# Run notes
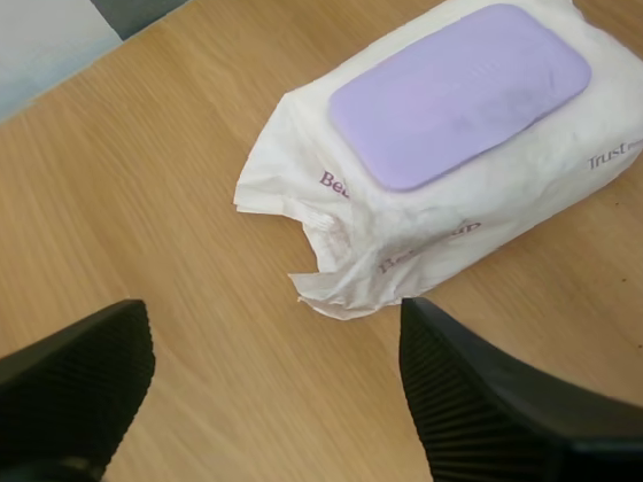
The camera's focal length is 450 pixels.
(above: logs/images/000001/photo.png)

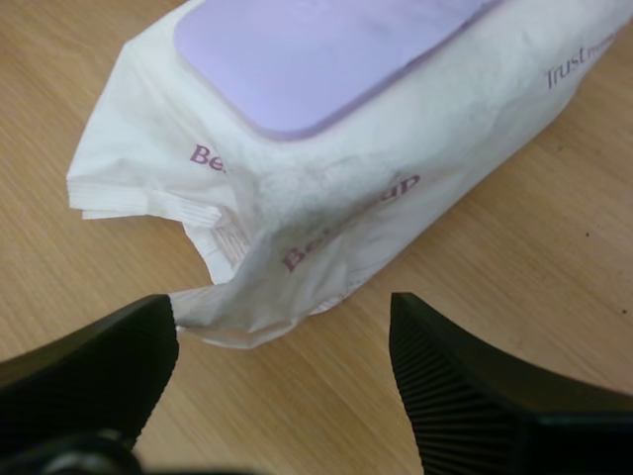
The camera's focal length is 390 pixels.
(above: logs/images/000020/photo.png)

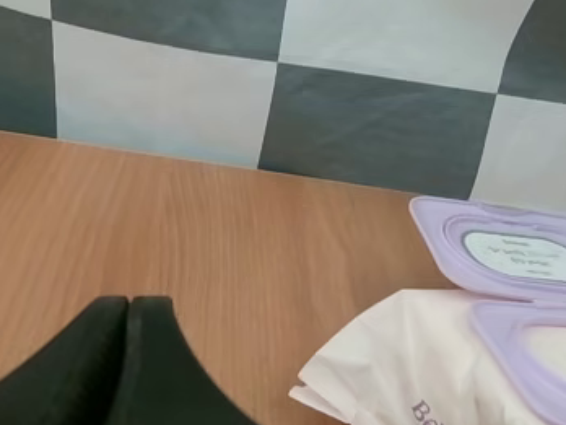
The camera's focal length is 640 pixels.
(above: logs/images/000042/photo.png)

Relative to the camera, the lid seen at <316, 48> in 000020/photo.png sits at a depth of 11 cm.
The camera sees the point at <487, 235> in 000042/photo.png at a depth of 31 cm.
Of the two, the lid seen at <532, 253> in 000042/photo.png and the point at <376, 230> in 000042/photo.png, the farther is the point at <376, 230> in 000042/photo.png.
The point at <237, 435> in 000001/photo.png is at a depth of 24 cm.
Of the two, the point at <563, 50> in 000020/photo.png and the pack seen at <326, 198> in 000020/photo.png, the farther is the point at <563, 50> in 000020/photo.png.
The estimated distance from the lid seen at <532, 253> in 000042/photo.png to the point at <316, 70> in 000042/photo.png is 19 cm.
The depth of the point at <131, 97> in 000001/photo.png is 33 cm.
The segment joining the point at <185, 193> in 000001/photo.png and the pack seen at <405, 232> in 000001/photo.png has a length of 17 cm.
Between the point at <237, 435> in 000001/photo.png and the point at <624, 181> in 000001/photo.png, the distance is 26 cm.
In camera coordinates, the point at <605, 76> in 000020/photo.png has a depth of 19 cm.
